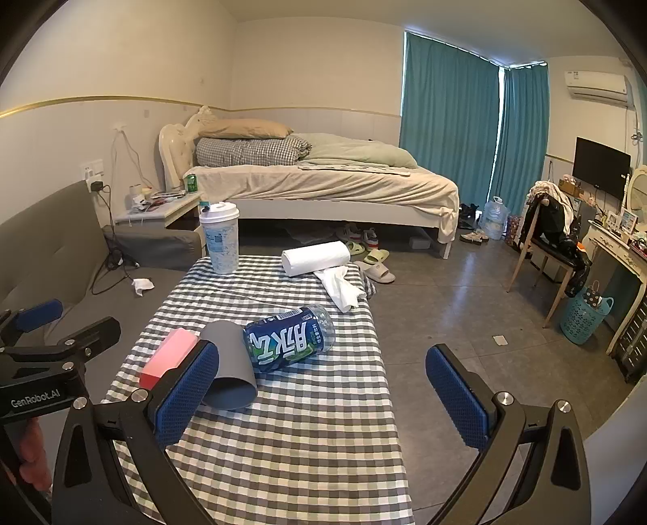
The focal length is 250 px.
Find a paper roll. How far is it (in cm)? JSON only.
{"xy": [324, 256], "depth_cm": 53.5}
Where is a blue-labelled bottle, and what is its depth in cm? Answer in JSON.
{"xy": [282, 339], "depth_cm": 29.6}
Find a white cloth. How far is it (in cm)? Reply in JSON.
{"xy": [342, 292], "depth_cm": 44.4}
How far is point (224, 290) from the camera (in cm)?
47.1
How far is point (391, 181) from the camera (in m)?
1.533
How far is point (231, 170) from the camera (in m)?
1.529
